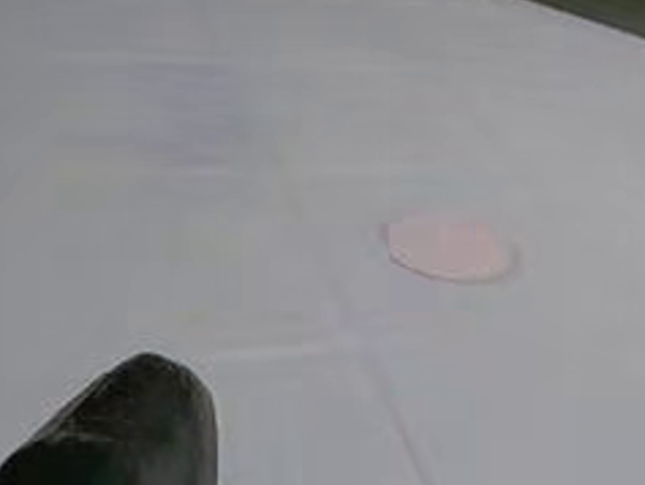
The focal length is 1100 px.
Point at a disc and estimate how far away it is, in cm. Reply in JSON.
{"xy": [450, 246], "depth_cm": 38.8}
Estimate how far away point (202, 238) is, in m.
0.352
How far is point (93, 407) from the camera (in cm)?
8.9
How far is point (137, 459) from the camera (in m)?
0.080
